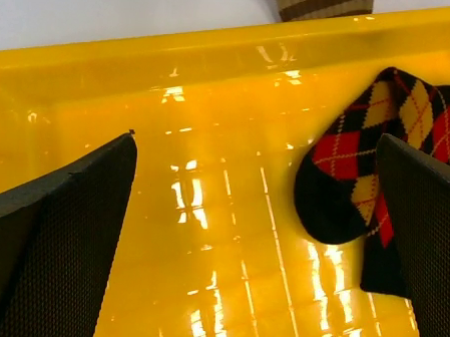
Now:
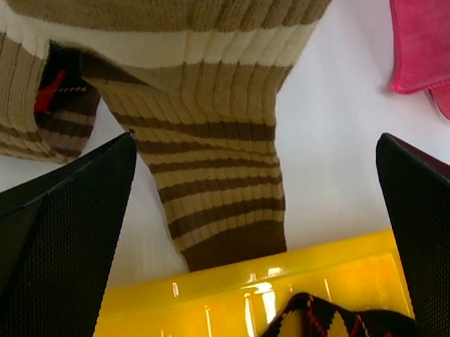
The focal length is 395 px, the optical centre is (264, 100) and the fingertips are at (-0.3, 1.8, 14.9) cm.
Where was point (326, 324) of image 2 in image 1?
[410, 86]
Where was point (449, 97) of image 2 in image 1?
out of view
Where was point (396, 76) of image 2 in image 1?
out of view
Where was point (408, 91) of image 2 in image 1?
out of view
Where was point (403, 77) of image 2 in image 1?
out of view
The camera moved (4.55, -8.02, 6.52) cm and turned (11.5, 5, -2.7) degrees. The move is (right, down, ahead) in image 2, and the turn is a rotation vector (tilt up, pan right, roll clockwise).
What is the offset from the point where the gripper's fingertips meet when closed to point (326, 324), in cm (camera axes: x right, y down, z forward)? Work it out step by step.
Same point in image 1: (410, 86)
Lens distortion: small
Corrected for the turn = (410, 86) rotated by (-11.5, -5, 2.7) degrees = (372, 171)
Parallax in y = 171 − 324 = -153 px
Pixels from centre = 171 − 100 = 71 px
Depth = (focal length × move down − pixels from centre × move ahead) / parallax = (395 × (-8.02) − 71 × 6.52) / (-153) = (-3167.9 − 462.92) / (-153) = -3630.82 / (-153) = 23.7 cm
Right of the camera ≈ 3.7 cm
Down from the camera ≈ 13.6 cm
Offset = (right, down, depth) − fingertips = (3.7, 13.6, 23.7) − (-0.3, 1.8, 14.9) = (4.0, 11.8, 8.8) cm
Is that point where the fingertips would close? no
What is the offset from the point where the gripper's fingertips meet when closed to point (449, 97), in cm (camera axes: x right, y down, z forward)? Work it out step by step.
Same point in image 1: out of view, so can't triangulate
Depth ≈ 35.4 cm
Right of the camera = (x − centre x) × depth / focal length = (449 − 264) × 35.4 / 395 = 16.6 cm
Down from the camera = (y − centre y) × depth / focal length = (97 − 100) × 35.4 / 395 = -0.3 cm
Offset = (right, down, depth) − fingertips = (16.6, -0.3, 35.4) − (-0.3, 1.8, 14.9) = (16.9, -2.1, 20.5) cm
Is that point where the fingertips would close? no
